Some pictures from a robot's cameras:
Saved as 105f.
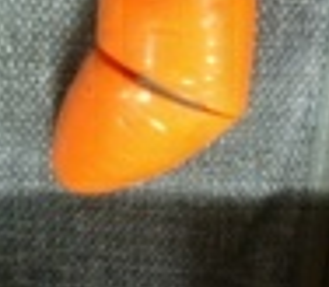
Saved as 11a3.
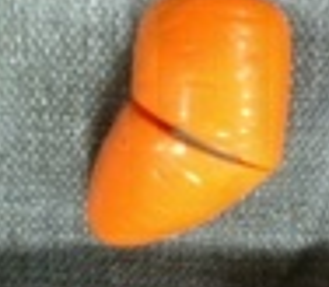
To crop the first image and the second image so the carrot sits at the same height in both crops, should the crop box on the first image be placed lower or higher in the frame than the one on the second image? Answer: Higher
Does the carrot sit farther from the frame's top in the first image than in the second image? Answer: No
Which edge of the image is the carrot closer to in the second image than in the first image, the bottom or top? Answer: Bottom
